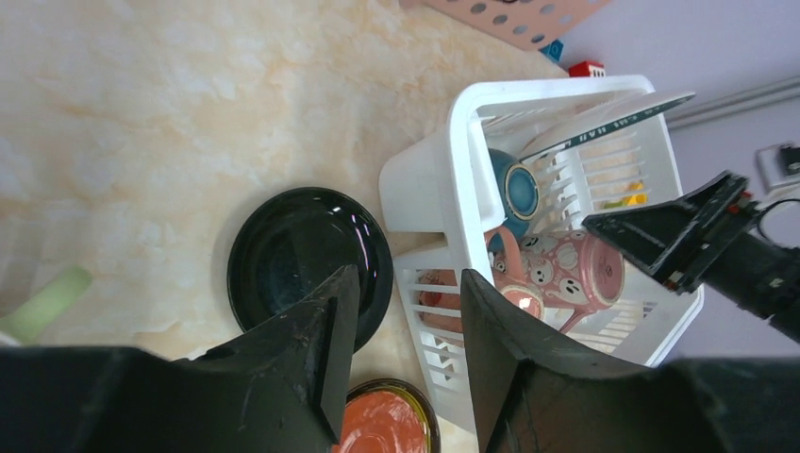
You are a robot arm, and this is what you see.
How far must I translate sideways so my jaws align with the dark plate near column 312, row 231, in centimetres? left: 8.2 centimetres
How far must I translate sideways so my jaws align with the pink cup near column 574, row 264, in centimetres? right: 16.8 centimetres
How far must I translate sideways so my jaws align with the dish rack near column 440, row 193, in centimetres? right: 2.5 centimetres
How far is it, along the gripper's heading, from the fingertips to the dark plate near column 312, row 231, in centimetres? 14.3 centimetres
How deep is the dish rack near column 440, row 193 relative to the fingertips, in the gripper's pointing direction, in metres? 0.141 metres
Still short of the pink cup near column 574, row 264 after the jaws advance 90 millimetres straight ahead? yes
